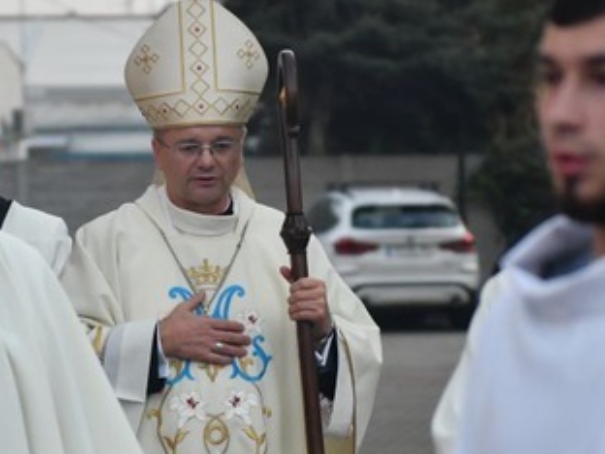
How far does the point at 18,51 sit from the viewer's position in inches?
2123

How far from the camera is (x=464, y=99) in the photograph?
4738 centimetres

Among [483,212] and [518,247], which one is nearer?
[518,247]

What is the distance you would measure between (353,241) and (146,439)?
2075 centimetres

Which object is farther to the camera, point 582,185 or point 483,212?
point 483,212

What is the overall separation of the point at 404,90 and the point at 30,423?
4156 centimetres

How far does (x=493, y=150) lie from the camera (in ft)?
136

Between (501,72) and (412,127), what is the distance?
7.04ft

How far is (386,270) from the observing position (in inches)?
1121

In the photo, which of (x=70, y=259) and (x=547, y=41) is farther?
(x=70, y=259)

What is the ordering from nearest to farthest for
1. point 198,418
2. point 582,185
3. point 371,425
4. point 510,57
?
point 582,185 → point 198,418 → point 371,425 → point 510,57

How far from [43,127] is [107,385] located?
4624 cm

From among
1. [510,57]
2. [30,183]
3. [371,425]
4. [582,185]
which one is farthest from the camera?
[510,57]

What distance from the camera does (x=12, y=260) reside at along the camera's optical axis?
240 inches

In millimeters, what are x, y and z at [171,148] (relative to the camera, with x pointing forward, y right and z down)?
(7892, -428, -257)

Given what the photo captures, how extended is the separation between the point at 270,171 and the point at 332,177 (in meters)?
1.36

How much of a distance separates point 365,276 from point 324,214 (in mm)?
1496

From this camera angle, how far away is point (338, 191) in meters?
31.1

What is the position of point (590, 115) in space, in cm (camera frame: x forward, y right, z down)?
(310, 37, -14)

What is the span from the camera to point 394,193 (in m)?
29.2

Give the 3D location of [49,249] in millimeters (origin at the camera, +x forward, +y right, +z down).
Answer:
(8033, -845, 74)

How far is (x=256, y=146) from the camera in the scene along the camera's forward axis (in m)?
48.7

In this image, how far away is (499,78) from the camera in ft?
155
